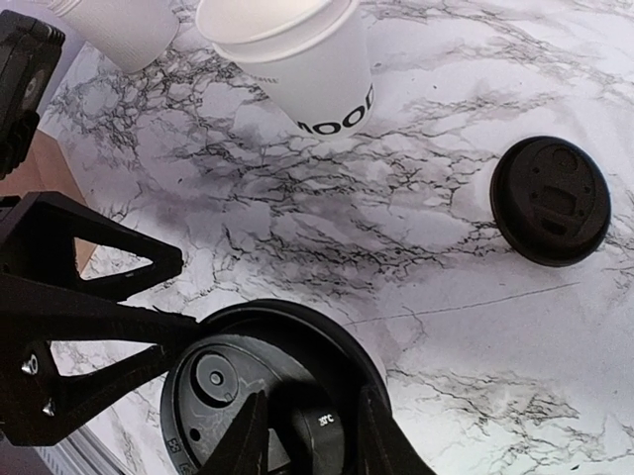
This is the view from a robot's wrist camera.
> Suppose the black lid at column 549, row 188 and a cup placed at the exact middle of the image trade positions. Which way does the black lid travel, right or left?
left
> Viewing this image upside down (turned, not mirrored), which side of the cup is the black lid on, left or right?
left
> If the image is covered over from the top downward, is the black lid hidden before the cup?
no
